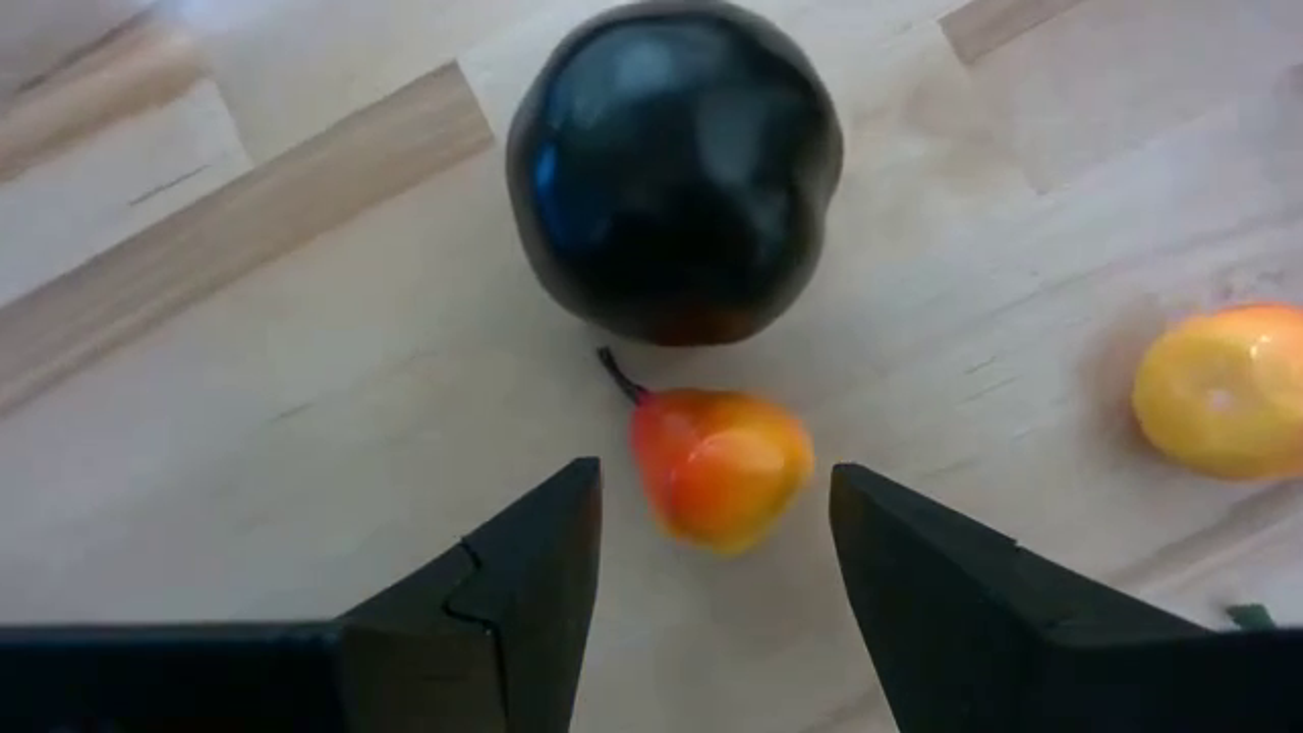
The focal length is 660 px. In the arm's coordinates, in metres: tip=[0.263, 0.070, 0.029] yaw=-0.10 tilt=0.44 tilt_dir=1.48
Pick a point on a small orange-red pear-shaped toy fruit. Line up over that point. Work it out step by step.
Small orange-red pear-shaped toy fruit: pixel (717, 463)
Where the gripper would land: (716, 485)
Error right in the image ≈ 0.001 m
Error up in the image ≈ 0.003 m
Image right, in the arm's axes = (cos(yaw), sin(yaw)) = (cos(-0.10), sin(-0.10)) = (0.995, -0.100)
Image up, in the arm's axes = (-sin(yaw), cos(yaw)) = (0.100, 0.995)
Move = error right × image right + error up × image up = 0.001 × (0.995, -0.100) + 0.003 × (0.100, 0.995) = (0.001, 0.003) m
Target = tip + move = (0.263, 0.070) + (0.001, 0.003) = (0.264, 0.073) m
Length of the move = √(0.001² + 0.003²) = 0.003 m
Lined up already (within 0.02 m)? 0.003 < 0.02, so yes
